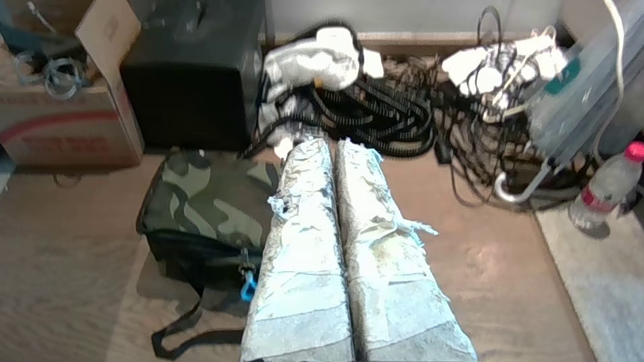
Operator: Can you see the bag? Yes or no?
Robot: Yes.
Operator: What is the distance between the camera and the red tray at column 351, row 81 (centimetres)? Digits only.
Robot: Not in this picture.
